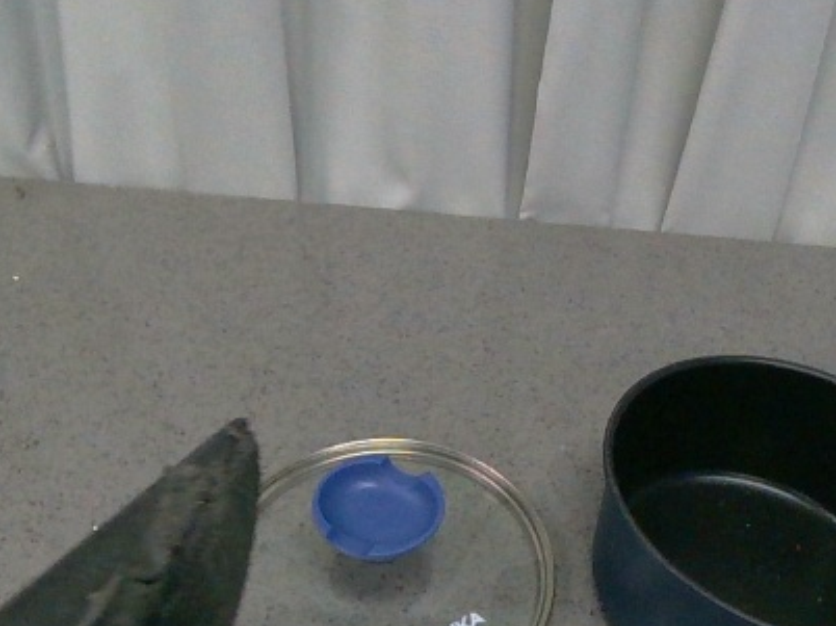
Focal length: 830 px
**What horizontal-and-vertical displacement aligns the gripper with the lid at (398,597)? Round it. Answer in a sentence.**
Shift it 2 inches left and 10 inches down.

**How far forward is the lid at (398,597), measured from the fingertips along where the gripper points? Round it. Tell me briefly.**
8 inches ahead.

